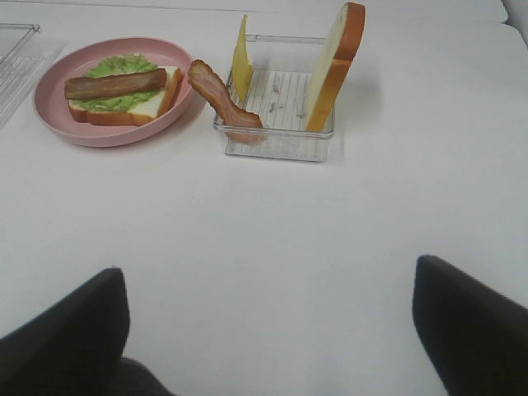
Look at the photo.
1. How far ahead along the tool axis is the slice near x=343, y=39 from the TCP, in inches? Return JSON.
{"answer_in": 12.8}
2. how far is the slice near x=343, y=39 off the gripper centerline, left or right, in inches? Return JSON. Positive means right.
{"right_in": 3.3}
